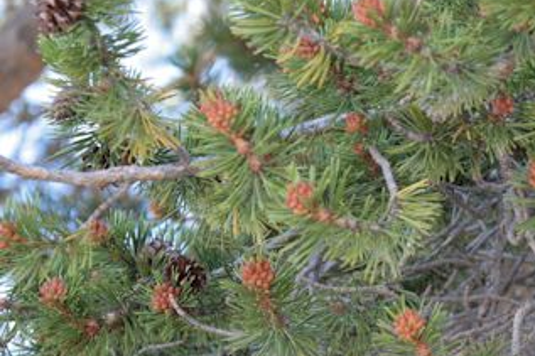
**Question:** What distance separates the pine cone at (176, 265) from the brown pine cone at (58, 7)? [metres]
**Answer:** 0.267 metres

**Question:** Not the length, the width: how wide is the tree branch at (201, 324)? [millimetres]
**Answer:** 6 millimetres

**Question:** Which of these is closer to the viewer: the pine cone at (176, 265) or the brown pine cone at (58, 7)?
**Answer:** The brown pine cone

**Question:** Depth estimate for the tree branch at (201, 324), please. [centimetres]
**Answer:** 128.0 centimetres

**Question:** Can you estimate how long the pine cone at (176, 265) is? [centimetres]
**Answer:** 5.7 centimetres

